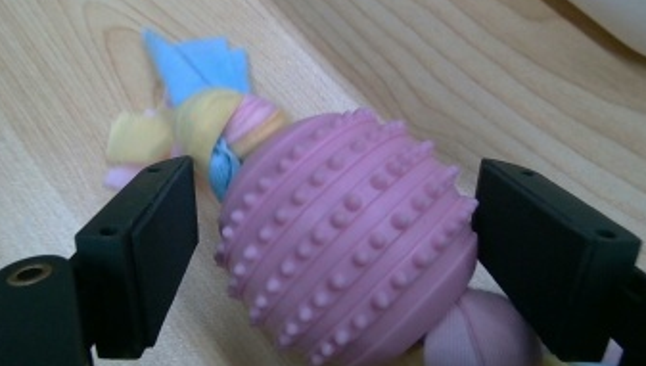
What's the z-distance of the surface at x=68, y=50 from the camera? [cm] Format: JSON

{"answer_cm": 13.9}

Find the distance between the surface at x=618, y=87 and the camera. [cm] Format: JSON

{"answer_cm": 14.7}

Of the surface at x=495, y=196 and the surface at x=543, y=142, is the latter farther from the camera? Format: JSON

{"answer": true}

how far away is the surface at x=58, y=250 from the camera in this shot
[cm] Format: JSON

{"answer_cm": 12.1}

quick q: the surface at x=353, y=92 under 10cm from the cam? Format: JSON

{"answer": false}

